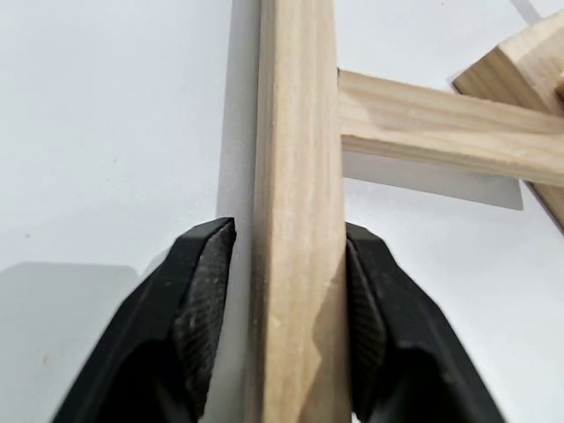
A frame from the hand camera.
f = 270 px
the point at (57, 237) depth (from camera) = 0.10 meters
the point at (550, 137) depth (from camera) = 0.12 meters
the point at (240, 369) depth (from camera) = 0.09 meters
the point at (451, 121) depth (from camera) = 0.11 meters
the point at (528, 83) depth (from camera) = 0.13 meters
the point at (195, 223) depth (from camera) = 0.11 meters
